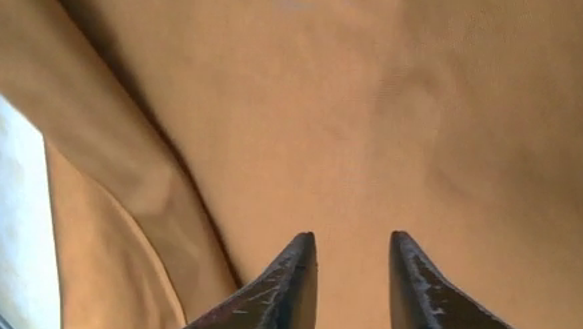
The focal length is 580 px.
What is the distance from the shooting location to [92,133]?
293 millimetres

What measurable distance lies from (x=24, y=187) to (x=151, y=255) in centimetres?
12.7

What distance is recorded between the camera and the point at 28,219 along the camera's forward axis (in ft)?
1.278

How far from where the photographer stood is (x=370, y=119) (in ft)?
0.626

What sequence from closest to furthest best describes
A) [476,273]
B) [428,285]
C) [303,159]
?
[428,285] < [476,273] < [303,159]

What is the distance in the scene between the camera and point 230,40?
8.89 inches

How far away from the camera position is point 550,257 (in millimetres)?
160

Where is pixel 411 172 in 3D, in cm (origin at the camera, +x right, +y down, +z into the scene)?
(4.0, 0.3, 18.5)

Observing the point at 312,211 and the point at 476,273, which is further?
the point at 312,211

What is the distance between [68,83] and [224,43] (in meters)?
0.100

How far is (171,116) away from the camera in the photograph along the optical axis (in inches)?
10.37

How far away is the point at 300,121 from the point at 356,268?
0.058m

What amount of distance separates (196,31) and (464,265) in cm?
13.9

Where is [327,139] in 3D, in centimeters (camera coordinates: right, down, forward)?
(1.3, -0.9, 20.6)

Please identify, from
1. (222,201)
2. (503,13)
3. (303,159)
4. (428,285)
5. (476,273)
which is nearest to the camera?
(428,285)

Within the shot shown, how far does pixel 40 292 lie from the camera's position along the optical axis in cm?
40.7

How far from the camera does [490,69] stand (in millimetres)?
158

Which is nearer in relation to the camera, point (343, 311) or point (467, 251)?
point (467, 251)

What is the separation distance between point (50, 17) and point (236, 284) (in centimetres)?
15.5

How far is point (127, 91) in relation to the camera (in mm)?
281

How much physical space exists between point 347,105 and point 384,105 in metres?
0.015

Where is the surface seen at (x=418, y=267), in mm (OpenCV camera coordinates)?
(25, 20, 113)

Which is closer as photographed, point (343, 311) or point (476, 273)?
point (476, 273)
